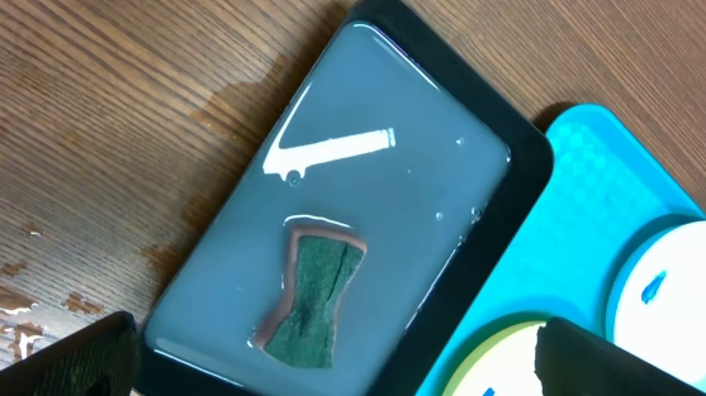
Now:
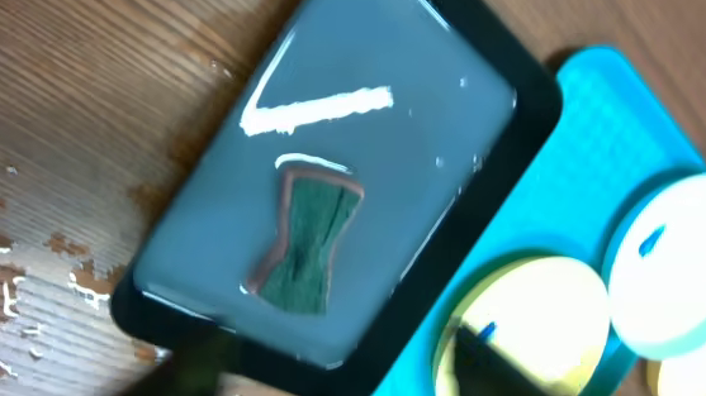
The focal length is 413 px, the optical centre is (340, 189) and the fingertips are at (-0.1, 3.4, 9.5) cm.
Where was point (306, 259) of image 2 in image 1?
[311, 314]
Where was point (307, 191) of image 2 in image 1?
[312, 248]
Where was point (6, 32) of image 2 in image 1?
[39, 109]
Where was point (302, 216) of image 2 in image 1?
[307, 273]
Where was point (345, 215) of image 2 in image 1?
[349, 270]
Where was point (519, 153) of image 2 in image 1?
[515, 205]
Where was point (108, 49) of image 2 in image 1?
[129, 122]
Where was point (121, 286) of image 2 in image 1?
[134, 343]
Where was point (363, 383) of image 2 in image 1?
out of view
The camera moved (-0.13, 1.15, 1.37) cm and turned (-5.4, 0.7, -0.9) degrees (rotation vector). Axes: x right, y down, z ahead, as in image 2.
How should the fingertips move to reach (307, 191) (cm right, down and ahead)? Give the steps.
Match in image 1: (312, 248)
Lens distortion: small
With the camera's turn undone = (312, 248) rotated by (5.4, -0.7, 0.9) degrees = (307, 208)
Disparity in y = 208 - 191 = 17 px
Pixels from centre = 208 - 189 = 19 px
Depth = (focal length · move down - pixels from centre · move ahead) / disparity = (413 · 1.15 - 19 · 1.37) / 17 = (474.95 - 26.03) / 17 = 448.92 / 17 = 26.4 cm
Right of the camera = (x - centre x) · depth / focal length = (307 - 340) · 26.4 / 413 = -2.1 cm
Down from the camera = (y - centre y) · depth / focal length = (191 - 189) · 26.4 / 413 = 0.1 cm
Offset = (right, down, depth) - fingertips = (-2.1, 0.1, 26.4) - (-0.1, 3.4, 9.5) = (-2.0, -3.3, 16.9) cm
Between the fingers? no
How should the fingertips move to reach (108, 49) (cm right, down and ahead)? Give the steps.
Match in image 1: (129, 122)
Lens distortion: small
With the camera's turn undone = (129, 122) rotated by (5.4, -0.7, 0.9) degrees = (120, 77)
Disparity in y = 77 - 49 = 28 px
Pixels from centre = 77 - 189 = -112 px
Depth = (focal length · move down - pixels from centre · move ahead) / disparity = (413 · 1.15 - (-112) · 1.37) / 28 = (474.95 - (-153.44)) / 28 = 628.39 / 28 = 22.4 cm
Right of the camera ≈ -12.7 cm
Down from the camera ≈ -7.7 cm
Offset = (right, down, depth) - fingertips = (-12.7, -7.7, 22.4) - (-0.1, 3.4, 9.5) = (-12.6, -11.1, 12.9) cm
Between the fingers? no
